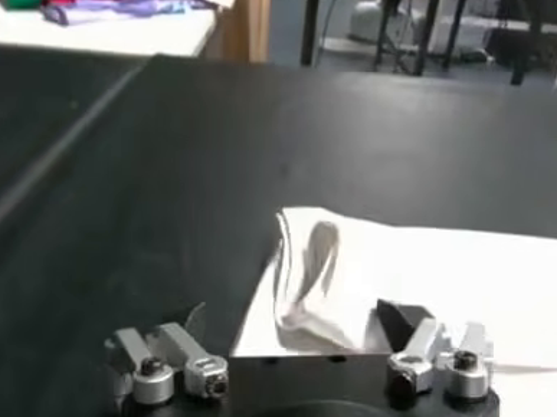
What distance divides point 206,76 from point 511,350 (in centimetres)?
39.2

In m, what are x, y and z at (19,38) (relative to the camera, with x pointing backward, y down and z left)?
(-0.589, -0.216, 0.328)

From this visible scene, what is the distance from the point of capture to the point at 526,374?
24.3 centimetres

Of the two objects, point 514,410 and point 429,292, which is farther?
point 429,292

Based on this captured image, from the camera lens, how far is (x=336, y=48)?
356.7 centimetres

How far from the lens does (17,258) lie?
0.254 metres

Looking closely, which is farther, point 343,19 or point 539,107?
point 343,19

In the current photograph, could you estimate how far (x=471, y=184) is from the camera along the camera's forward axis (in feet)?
1.188

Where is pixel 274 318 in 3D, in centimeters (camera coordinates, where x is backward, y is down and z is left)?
(-25.3, 5.8, 0.2)

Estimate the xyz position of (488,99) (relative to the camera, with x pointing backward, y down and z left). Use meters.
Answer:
(-0.517, -0.119, -0.230)

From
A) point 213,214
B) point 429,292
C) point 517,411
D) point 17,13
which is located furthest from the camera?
point 17,13

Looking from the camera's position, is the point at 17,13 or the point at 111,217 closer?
the point at 111,217

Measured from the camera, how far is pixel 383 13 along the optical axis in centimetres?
329.1

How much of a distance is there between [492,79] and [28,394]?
354.8 cm

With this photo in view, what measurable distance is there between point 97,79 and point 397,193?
328 mm

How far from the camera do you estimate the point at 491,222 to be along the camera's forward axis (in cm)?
32.2

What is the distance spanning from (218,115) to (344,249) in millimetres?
212

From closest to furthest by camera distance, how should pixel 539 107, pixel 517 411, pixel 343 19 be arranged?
1. pixel 517 411
2. pixel 539 107
3. pixel 343 19

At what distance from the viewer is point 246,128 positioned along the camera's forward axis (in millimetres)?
410

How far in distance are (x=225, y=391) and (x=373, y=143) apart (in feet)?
0.975

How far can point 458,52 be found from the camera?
358.0 centimetres

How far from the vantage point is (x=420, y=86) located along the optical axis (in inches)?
21.05

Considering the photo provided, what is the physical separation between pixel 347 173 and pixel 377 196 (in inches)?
1.38
